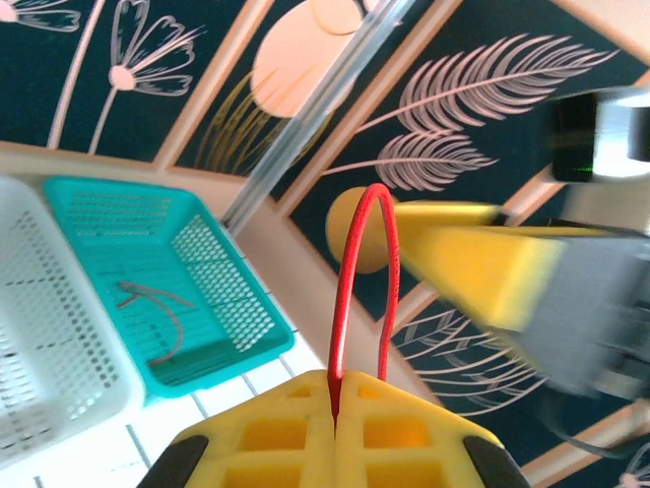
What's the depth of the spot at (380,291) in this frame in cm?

Approx. 81.2 cm.

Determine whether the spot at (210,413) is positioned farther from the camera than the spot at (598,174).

Yes.

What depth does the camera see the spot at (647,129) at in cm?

Approx. 16.2 cm.

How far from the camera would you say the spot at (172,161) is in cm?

Approx. 73.0 cm.

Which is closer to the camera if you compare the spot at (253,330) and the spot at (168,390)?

The spot at (168,390).

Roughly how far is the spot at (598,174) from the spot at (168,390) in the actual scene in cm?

Approx. 42.1 cm.

